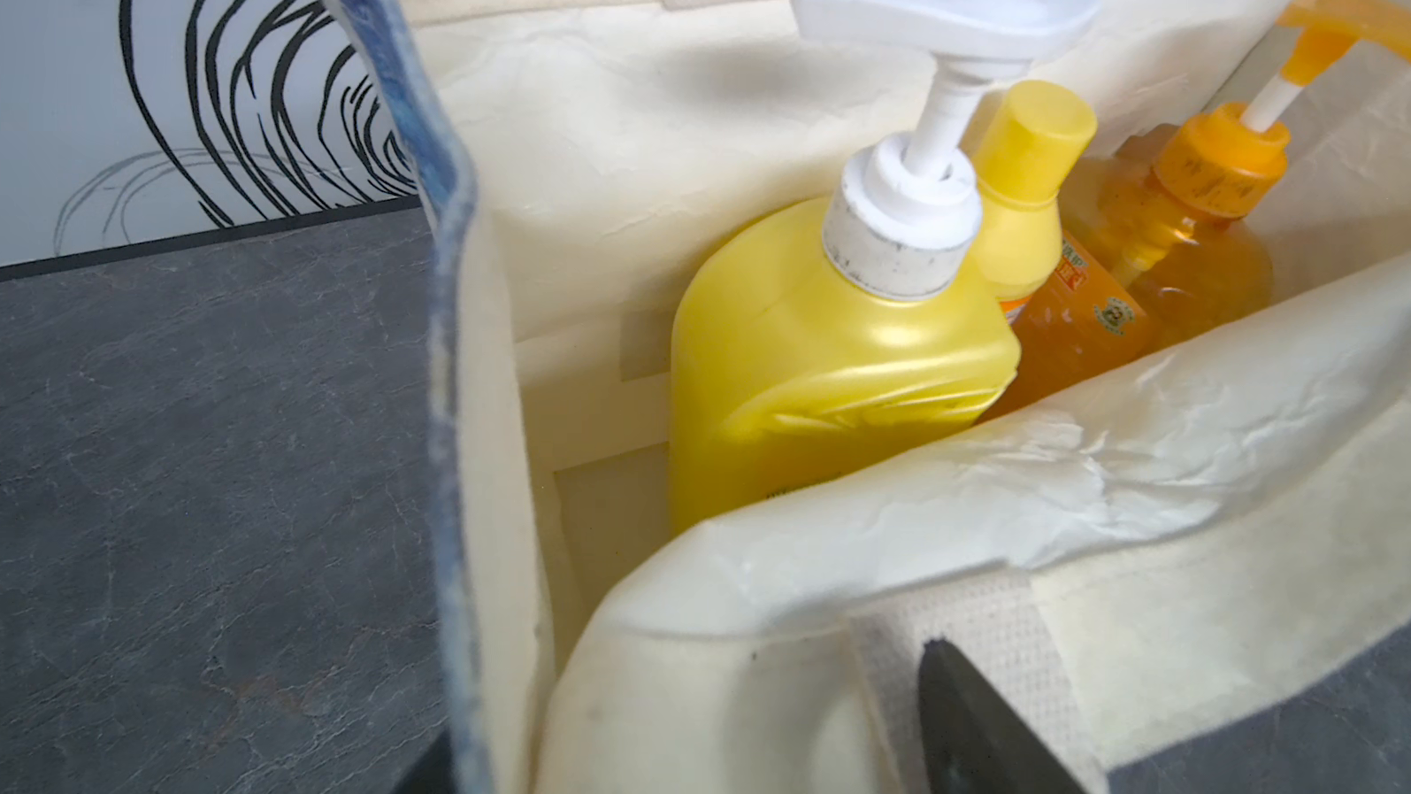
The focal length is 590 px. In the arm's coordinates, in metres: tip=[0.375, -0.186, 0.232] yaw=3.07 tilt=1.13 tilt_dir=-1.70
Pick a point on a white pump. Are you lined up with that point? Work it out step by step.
White pump: at (993, 21)
Going straight down, the gripper lands at: (732, 665)
Error right in the picture: about 0.037 m
Error up in the picture: about 0.082 m
Picture right, in the arm's axes = (cos(yaw), sin(yaw)) = (cos(3.07), sin(3.07)) = (-0.997, 0.072)
Picture up, in the arm's axes = (-sin(yaw), cos(yaw)) = (-0.072, -0.997)
Move = error right * picture right + error up * picture up = 0.037 * (-0.997, 0.072) + 0.082 * (-0.072, -0.997) = (-0.043, -0.079) m
New position = tip + move = (0.375, -0.186) + (-0.043, -0.079) = (0.332, -0.265) m
Distance to move = sqrt((-0.043)^2 + (-0.079)^2) = 0.090 m
Lined up (within 0.02 m)? 0.090 >= 0.02, so no
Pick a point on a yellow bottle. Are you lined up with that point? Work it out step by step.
Yellow bottle: at (846, 350)
Going straight down, the gripper lands at: (732, 665)
Error right in the picture: about 0.030 m
Error up in the picture: about 0.069 m
Picture right, in the arm's axes = (cos(yaw), sin(yaw)) = (cos(3.07), sin(3.07)) = (-0.997, 0.072)
Picture up, in the arm's axes = (-sin(yaw), cos(yaw)) = (-0.072, -0.997)
Move = error right * picture right + error up * picture up = 0.030 * (-0.997, 0.072) + 0.069 * (-0.072, -0.997) = (-0.035, -0.067) m
New position = tip + move = (0.375, -0.186) + (-0.035, -0.067) = (0.340, -0.253) m
Distance to move = sqrt((-0.035)^2 + (-0.067)^2) = 0.076 m
Lined up (within 0.02 m)? 0.076 >= 0.02, so no
